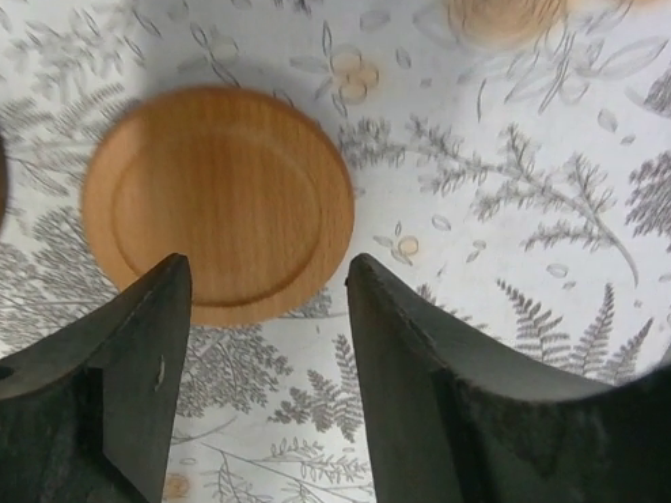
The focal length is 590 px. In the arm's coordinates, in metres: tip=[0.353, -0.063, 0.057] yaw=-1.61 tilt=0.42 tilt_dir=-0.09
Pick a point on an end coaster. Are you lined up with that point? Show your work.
End coaster: pixel (216, 176)
Spot straight below the gripper: (266, 183)
Offset right in the picture ≈ -0.016 m
Offset up in the picture ≈ 0.002 m
Picture right, in the arm's axes = (cos(yaw), sin(yaw)) = (cos(-1.61), sin(-1.61)) = (-0.039, -0.999)
Picture up, in the arm's axes = (-sin(yaw), cos(yaw)) = (0.999, -0.039)
Move = offset right * picture right + offset up * picture up = -0.016 * (-0.039, -0.999) + 0.002 * (0.999, -0.039) = (0.003, 0.016) m
Goal = tip + move = (0.353, -0.063) + (0.003, 0.016) = (0.356, -0.047) m
Length of the move = sqrt(0.003^2 + 0.016^2) = 0.016 m
Lined up (within 0.02 m)? 0.016 < 0.02, so yes
